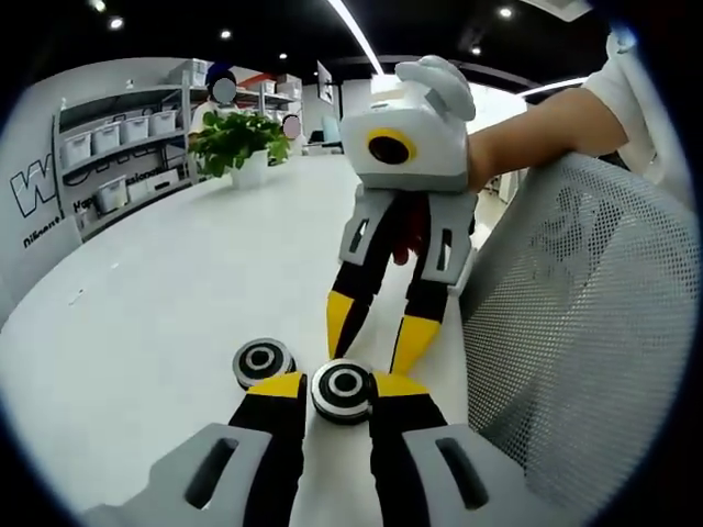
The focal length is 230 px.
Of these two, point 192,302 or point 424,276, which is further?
point 192,302

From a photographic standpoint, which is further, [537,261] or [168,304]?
[168,304]

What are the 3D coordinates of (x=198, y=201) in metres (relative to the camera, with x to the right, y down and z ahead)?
(-0.495, -0.222, 0.642)

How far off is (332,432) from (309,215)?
1.218ft

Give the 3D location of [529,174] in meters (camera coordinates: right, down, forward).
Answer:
(0.199, -0.101, 0.177)

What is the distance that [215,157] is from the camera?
623 mm

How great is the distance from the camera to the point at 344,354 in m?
0.156

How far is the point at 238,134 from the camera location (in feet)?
1.975

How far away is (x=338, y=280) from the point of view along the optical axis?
0.159 metres

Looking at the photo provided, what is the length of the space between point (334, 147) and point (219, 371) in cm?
218.7

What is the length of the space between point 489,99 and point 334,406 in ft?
21.470

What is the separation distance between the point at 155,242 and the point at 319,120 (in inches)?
223.49

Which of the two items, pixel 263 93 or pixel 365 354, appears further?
pixel 263 93

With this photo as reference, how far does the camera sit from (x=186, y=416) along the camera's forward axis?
106mm

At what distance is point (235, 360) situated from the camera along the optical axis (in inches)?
5.27

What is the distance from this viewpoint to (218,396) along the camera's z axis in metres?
0.125

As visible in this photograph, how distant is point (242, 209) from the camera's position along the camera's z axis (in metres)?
0.498

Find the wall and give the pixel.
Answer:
(31, 190)
